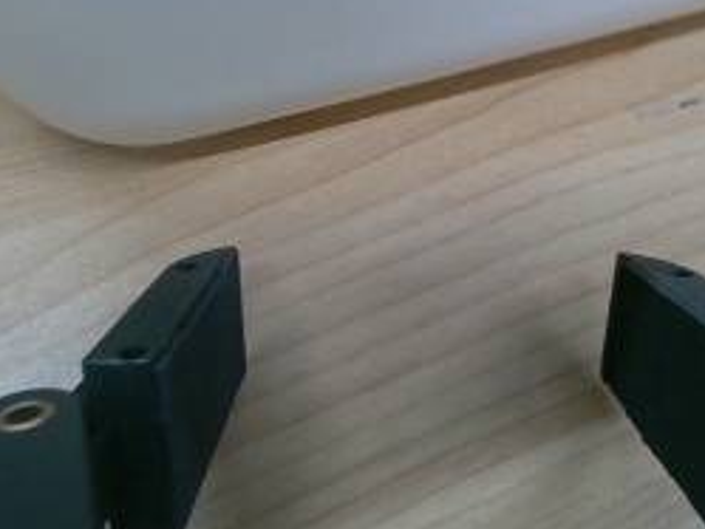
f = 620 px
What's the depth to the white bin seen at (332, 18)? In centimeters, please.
10.9 cm.

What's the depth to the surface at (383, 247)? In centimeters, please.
12.2 cm.

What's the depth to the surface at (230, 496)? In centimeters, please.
9.9 cm.

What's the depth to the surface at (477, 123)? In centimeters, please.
13.8 cm.

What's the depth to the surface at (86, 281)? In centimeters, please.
11.7 cm.

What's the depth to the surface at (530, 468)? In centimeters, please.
10.1 cm.

